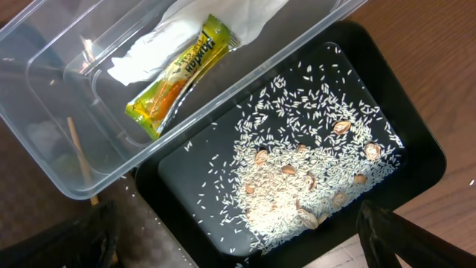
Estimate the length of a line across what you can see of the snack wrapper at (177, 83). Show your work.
True size ≈ 13.3 cm
Edge pixels: (140, 123), (228, 29)
Size in pixels = √((228 − 140)² + (123 − 29)²) = 129 px
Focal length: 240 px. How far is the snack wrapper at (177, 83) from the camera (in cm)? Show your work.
Depth = focal length × true size ÷ size in pixels = 240 × 13.3 ÷ 129 = 24.7 cm
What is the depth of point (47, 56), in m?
0.214
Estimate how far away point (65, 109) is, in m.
0.227
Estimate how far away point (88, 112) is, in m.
0.262
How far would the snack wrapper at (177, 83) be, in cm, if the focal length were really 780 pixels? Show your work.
Depth = focal length × true size ÷ size in pixels = 780 × 13.3 ÷ 129 = 80.4 cm
